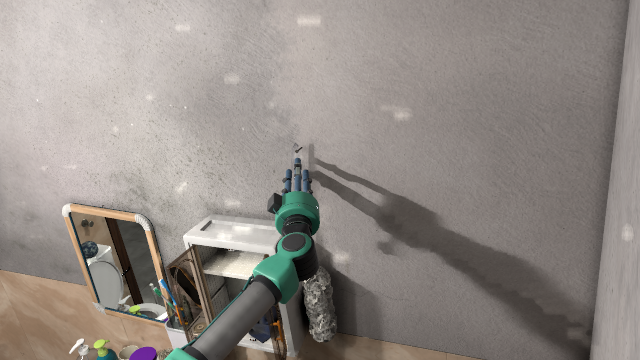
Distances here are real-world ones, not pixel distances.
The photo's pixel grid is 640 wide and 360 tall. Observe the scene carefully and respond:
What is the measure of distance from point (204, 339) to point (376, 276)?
0.63 m

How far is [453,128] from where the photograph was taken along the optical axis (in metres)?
1.25

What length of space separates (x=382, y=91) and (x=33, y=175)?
1.28 m

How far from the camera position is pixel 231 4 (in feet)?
4.34

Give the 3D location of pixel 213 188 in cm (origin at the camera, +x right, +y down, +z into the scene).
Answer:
(-30.3, 2.4, 161.3)

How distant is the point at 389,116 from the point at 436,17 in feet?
0.81

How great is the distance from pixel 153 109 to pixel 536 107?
99.0 centimetres

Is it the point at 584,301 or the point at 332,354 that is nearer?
the point at 584,301

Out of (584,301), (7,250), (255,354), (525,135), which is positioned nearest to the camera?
(525,135)

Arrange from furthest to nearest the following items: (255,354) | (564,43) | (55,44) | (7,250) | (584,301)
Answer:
(7,250) > (255,354) > (55,44) > (584,301) > (564,43)

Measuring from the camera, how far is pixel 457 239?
1.38m

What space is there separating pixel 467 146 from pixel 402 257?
14.34 inches

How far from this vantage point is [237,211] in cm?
161.8

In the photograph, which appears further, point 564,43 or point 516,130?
point 516,130

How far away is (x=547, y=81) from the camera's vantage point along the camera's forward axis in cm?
113.1

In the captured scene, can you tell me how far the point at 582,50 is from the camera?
1.08 meters

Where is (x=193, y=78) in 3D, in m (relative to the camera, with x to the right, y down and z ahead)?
(-0.327, -0.262, 1.462)

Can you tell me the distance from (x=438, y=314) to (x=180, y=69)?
93.6cm

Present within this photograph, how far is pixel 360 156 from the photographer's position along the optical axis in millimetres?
1377

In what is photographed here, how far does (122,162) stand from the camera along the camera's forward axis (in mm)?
1707

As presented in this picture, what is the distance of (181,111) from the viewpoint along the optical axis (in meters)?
1.53

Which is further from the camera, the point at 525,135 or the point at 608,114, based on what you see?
the point at 525,135

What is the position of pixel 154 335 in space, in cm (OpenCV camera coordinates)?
(-60.0, 56.4, 205.4)
